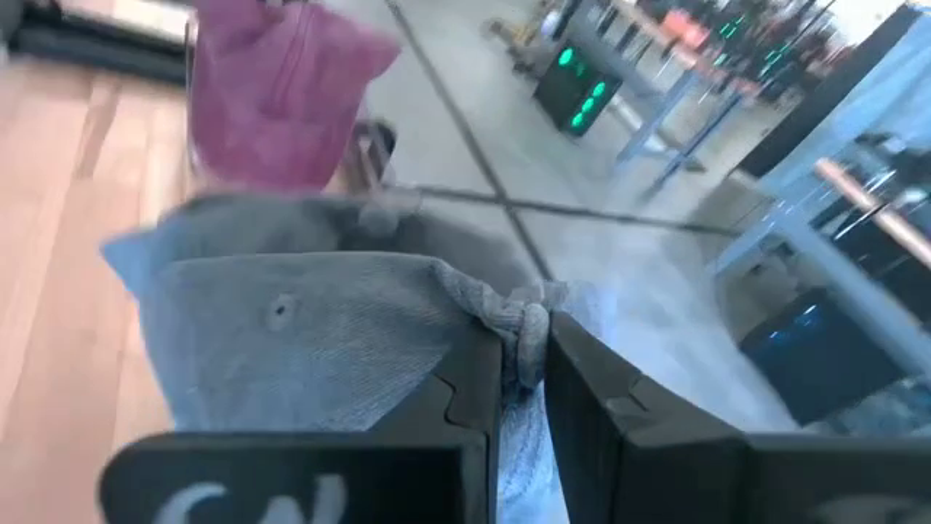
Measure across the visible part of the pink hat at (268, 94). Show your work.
Actual span ~ 14.8 cm
Opposite edges: (192, 90), (359, 99)
Span in pixels = sqrt((359 - 192)**2 + (99 - 90)**2) = 167 px
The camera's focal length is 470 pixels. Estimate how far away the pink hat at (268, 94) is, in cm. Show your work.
Distance from the camera = focal length * actual span / span in pixels = 470 * 14.8 / 167 = 41.7 cm
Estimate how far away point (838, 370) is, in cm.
210.6
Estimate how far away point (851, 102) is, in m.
3.962
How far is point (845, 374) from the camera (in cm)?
208.5
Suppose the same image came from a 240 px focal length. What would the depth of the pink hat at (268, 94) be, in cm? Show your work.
Distance from the camera = focal length * actual span / span in pixels = 240 * 14.8 / 167 = 21.3 cm
